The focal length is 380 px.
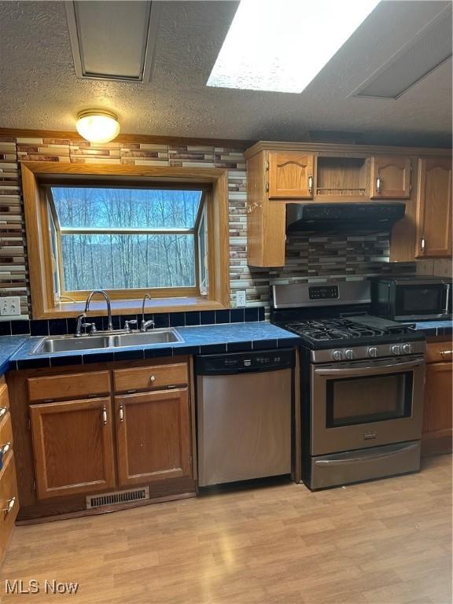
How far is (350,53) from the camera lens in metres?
1.55

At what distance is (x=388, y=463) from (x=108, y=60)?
8.47 feet

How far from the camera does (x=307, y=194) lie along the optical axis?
2.42 meters

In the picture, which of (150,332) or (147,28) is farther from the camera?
(150,332)

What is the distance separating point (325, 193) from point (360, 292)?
2.66ft

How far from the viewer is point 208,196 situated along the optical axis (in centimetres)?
278

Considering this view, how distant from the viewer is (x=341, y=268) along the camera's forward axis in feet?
9.45

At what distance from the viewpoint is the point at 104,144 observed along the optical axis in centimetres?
239

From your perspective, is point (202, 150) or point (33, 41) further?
point (202, 150)

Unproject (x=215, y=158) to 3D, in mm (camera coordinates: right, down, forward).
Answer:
(-73, -981, 2576)

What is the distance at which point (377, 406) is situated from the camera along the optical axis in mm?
2320

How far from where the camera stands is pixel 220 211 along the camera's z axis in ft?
8.61

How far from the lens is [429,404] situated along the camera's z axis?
8.25 feet

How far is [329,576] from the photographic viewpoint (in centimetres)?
163

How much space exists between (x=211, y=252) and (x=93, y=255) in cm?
85

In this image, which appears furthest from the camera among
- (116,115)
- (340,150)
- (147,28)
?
(340,150)

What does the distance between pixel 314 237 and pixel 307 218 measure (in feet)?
1.68

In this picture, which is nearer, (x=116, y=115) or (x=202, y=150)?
(x=116, y=115)

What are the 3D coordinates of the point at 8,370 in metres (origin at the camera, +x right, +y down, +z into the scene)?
(-1.08, 0.34, 1.87)

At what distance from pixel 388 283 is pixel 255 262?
3.19 feet

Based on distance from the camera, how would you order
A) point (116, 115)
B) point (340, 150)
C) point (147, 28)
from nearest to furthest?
point (147, 28) → point (116, 115) → point (340, 150)

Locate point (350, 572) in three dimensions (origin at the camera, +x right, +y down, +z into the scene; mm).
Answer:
(543, 1184, 1651)

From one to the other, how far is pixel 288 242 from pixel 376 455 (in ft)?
4.97
